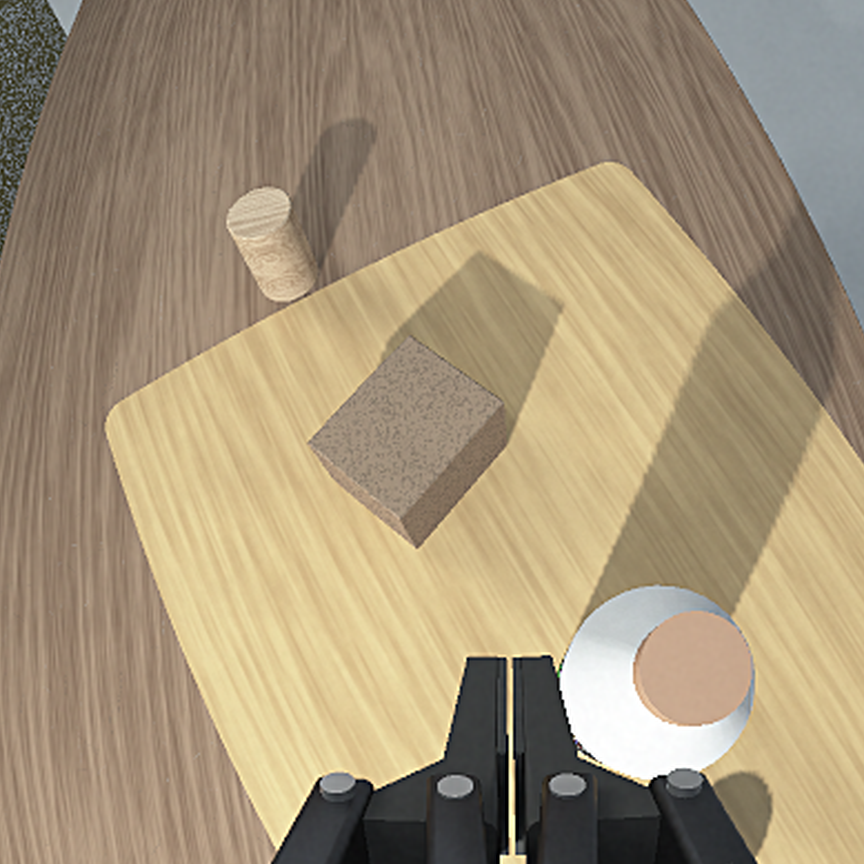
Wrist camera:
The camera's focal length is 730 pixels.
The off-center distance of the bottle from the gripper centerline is 1.6 inches to the right.
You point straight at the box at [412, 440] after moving 1.7 inches to the left and 0.3 inches up.
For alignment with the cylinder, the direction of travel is left.
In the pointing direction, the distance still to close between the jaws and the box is 8.1 inches.
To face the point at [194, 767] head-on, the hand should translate 6.3 inches to the left and 5.9 inches down.
